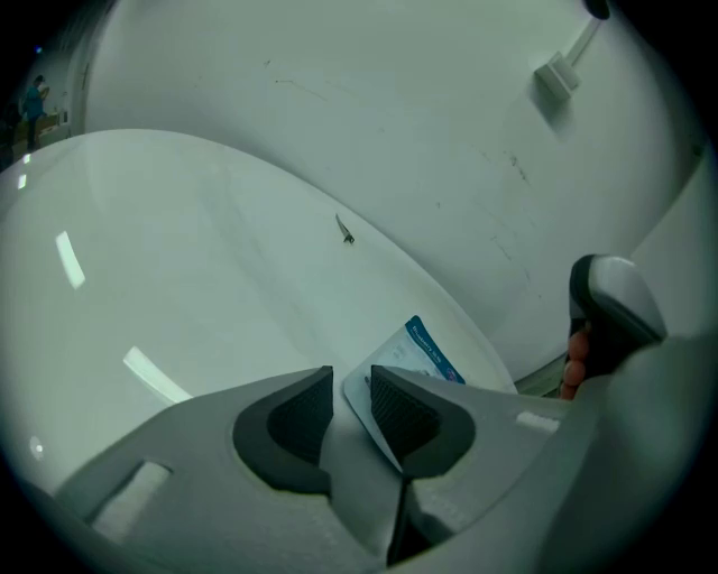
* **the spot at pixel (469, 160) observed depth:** 26 cm
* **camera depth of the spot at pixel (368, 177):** 32 cm
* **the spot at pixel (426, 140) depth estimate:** 26 cm
